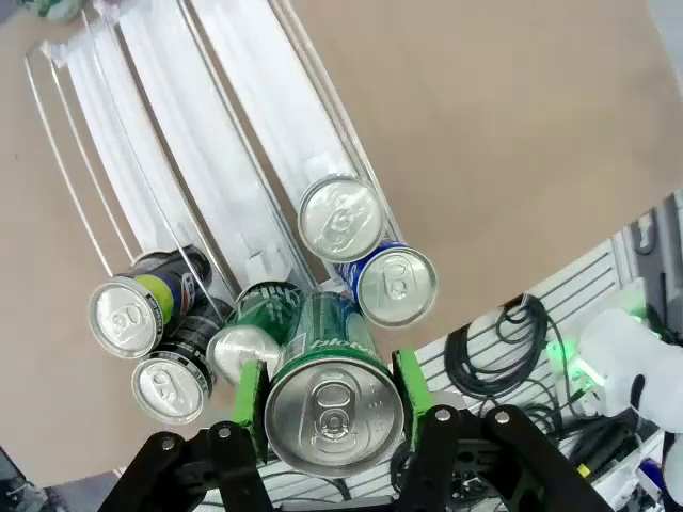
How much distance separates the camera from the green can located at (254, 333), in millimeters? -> 234
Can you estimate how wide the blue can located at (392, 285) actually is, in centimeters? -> 5.0
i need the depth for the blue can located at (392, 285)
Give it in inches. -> 9.1
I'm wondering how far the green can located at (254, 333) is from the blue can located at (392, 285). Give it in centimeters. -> 9.0
